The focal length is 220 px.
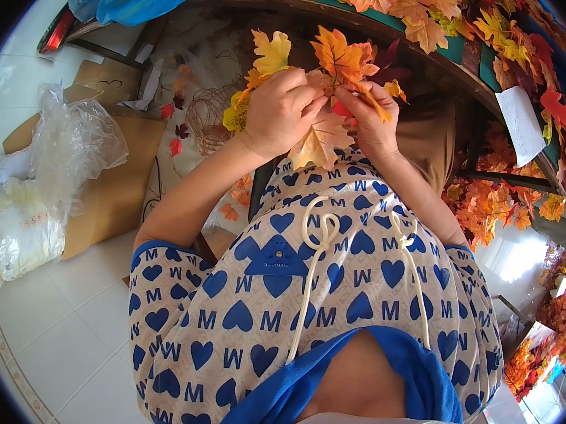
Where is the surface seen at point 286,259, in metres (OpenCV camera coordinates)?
(0.003, 0.045, 0.202)

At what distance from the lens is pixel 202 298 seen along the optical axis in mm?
175

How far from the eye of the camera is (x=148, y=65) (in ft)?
3.478

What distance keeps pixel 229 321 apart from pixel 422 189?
0.997 feet

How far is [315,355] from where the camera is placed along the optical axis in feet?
0.434

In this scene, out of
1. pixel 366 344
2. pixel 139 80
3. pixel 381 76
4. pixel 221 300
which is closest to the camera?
pixel 366 344

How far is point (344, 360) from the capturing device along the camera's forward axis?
0.472 ft

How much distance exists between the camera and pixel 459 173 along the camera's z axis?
0.773m

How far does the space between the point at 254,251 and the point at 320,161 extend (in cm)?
15.7

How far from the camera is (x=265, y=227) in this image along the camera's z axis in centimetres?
23.1

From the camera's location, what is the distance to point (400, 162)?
27.0 centimetres

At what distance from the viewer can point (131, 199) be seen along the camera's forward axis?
3.497ft

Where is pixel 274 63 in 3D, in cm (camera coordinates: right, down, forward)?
(-1.5, -22.3, 27.2)

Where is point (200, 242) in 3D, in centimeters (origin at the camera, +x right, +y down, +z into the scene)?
(-14.2, 5.2, 35.4)

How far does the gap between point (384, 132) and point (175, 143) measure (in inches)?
44.84

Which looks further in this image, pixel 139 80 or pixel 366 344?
pixel 139 80

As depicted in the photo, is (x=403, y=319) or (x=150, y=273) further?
(x=150, y=273)

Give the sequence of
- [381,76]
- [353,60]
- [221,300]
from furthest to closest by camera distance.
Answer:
[381,76] > [353,60] > [221,300]

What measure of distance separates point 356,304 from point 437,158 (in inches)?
16.94

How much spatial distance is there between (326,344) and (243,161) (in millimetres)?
219

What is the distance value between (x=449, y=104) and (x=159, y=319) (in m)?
0.781

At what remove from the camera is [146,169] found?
1.101 meters
